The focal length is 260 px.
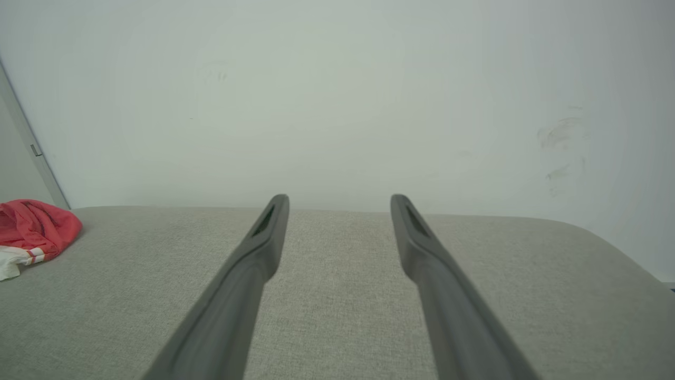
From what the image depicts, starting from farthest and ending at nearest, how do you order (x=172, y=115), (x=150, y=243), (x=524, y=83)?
(x=172, y=115) > (x=524, y=83) > (x=150, y=243)

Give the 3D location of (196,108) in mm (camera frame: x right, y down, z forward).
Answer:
(-337, -192, 616)

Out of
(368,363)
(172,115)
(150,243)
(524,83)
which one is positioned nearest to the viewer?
(368,363)

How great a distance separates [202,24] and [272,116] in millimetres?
241

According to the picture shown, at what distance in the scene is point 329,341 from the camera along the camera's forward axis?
0.770 feet

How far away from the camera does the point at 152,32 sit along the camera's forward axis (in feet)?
1.838

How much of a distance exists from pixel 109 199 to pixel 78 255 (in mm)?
510

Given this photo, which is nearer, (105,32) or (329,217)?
(329,217)

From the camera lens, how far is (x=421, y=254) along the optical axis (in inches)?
3.10

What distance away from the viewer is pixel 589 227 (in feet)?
1.969

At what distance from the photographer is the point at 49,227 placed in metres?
0.398

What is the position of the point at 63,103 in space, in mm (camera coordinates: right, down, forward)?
(-738, -229, 658)

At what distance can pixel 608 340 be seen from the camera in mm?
223

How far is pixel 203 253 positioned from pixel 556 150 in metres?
0.716

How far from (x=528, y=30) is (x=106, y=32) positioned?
0.914m

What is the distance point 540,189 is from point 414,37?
44.5 cm

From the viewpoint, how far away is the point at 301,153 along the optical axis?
0.624 meters

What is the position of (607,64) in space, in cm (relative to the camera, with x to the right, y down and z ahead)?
(53.4, -24.2, 47.1)

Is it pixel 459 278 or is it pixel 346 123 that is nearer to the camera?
pixel 459 278

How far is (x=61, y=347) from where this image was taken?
9.19 inches

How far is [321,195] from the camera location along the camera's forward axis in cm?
66.1

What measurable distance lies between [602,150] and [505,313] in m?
0.534

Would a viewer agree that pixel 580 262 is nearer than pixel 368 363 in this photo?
No
